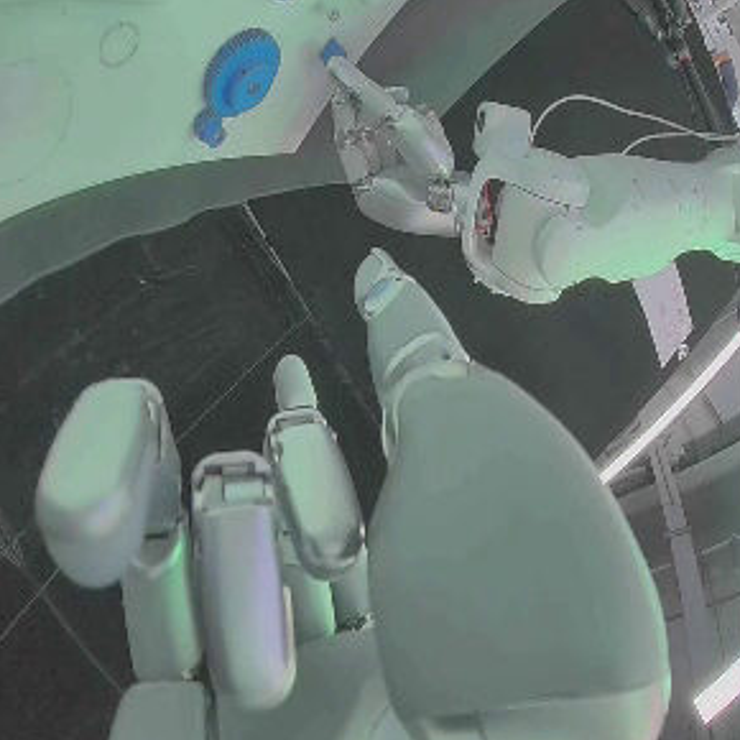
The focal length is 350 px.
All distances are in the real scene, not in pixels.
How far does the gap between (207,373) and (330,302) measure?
1.327ft

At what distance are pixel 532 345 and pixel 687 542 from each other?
6.521ft

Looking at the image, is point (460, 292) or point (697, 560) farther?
point (697, 560)

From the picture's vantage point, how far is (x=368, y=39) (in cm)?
30.5

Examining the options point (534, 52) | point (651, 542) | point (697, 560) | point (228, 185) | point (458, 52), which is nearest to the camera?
point (228, 185)

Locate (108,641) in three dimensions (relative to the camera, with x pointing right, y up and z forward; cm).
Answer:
(-52.6, -40.2, 47.5)

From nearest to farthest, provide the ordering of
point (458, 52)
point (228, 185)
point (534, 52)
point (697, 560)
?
point (228, 185) → point (458, 52) → point (534, 52) → point (697, 560)

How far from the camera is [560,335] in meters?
1.005

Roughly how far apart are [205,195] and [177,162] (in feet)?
0.263

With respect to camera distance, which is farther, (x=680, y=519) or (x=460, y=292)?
(x=680, y=519)

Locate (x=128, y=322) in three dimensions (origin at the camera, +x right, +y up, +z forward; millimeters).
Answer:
(-568, 103, 706)

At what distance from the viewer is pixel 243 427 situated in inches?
31.33

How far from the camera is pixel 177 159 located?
254 millimetres

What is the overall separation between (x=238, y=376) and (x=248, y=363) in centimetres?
4.4

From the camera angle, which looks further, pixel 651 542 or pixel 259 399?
pixel 651 542

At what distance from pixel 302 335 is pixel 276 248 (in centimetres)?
23.1

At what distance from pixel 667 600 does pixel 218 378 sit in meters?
3.128

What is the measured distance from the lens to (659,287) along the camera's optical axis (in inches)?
37.15

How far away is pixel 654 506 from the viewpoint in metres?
2.126

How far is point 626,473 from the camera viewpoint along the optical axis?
2283 millimetres

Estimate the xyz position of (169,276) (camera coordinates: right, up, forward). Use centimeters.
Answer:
(-52.0, 20.4, 81.1)

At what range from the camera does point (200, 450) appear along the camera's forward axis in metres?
0.696

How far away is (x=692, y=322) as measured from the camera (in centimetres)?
95.7
